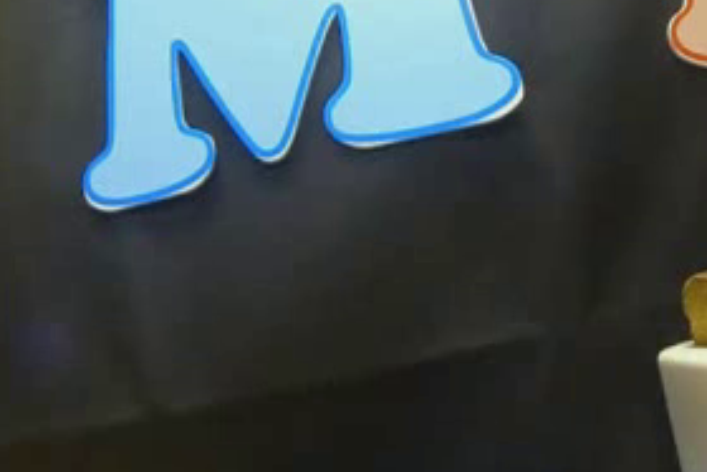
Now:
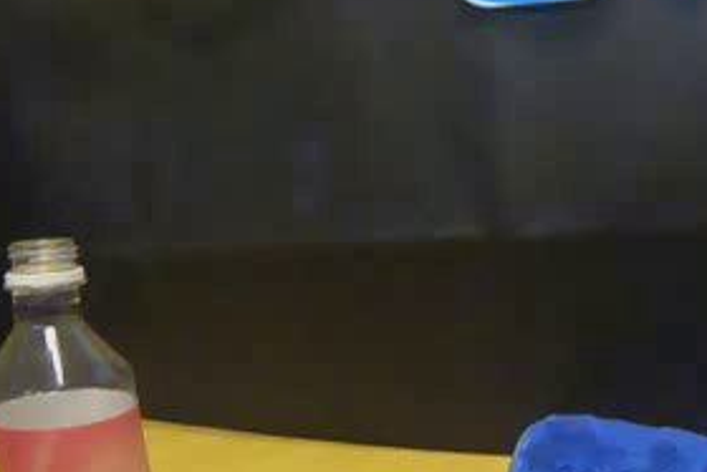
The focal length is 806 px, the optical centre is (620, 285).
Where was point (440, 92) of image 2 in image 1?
[88, 291]
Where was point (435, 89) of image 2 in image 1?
[83, 289]
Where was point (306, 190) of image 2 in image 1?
out of view
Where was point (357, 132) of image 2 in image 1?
[27, 333]
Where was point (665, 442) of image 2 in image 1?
out of view
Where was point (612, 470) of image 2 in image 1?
out of view
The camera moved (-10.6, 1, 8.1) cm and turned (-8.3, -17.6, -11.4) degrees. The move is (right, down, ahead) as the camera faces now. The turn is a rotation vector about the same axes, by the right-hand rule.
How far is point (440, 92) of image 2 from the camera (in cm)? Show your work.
Same point in image 1: (88, 291)
Lens distortion: too large to triangulate
Estimated depth: about 60.6 cm
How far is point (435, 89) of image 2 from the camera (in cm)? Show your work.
Same point in image 1: (83, 289)
Lens distortion: too large to triangulate
Estimated depth: about 60.7 cm
